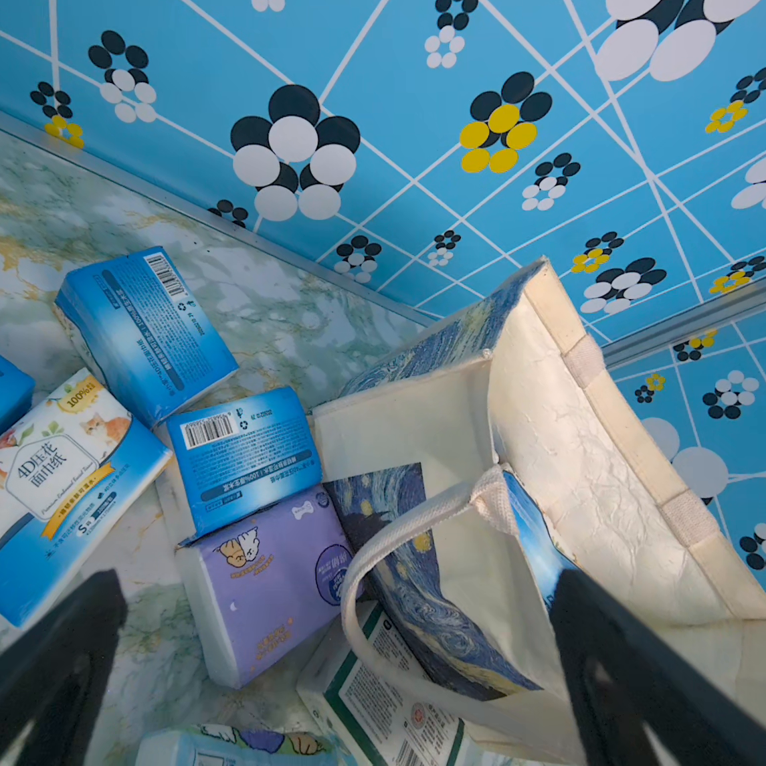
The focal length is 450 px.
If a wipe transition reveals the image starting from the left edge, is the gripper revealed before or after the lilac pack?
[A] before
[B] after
[B] after
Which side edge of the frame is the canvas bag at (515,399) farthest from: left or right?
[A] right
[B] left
[B] left
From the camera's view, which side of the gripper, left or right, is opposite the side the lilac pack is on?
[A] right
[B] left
[A] right
